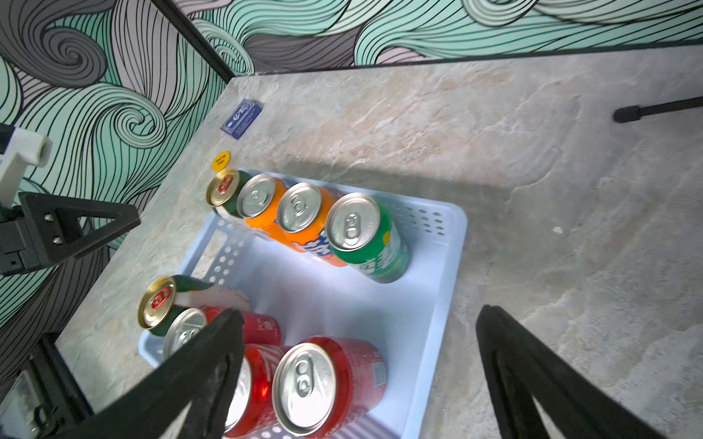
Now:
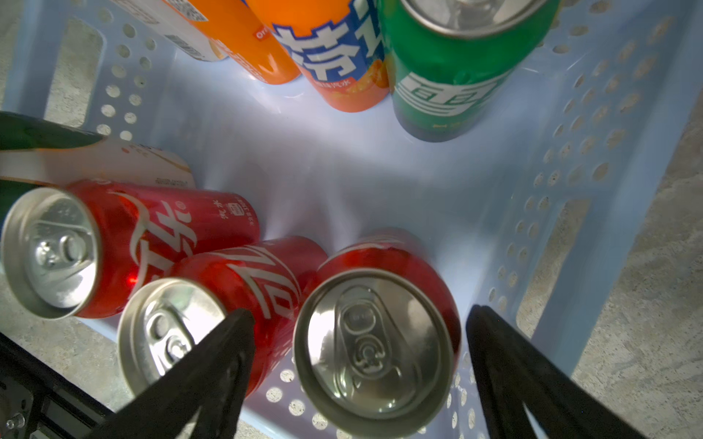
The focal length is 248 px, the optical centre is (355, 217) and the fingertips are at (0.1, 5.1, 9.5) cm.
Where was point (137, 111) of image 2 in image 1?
[230, 268]
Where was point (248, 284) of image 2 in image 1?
[264, 362]
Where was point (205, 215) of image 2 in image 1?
[251, 326]
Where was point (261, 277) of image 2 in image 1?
[270, 359]
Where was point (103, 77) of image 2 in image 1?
[220, 253]
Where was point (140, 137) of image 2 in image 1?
[228, 282]
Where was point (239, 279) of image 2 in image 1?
[261, 358]
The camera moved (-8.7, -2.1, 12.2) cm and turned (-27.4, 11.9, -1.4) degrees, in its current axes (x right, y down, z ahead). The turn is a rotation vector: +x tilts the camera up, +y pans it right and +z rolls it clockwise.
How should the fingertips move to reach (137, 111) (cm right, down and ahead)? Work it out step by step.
Same point in image 1: (230, 268)
Lens distortion: small, but non-square pixels can throw off triangulation
Depth: about 21.5 cm
Right of the camera: about -19.0 cm
Down from the camera: about -8.6 cm
Offset = (right, down, depth) - fingertips = (-19.0, -8.6, 21.5) - (0.1, 5.1, 9.5) = (-19.1, -13.7, 12.0) cm
Between the fingers? no
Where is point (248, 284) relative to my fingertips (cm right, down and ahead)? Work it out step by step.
Same point in image 1: (264, 362)
Lens distortion: small, but non-square pixels can throw off triangulation
Depth: about 11.7 cm
Right of the camera: about -5.1 cm
Down from the camera: about 3.0 cm
Offset = (right, down, depth) - fingertips = (-5.1, 3.0, 11.7) - (0.1, 5.1, 9.5) = (-5.2, -2.1, 2.2) cm
Between the fingers? no
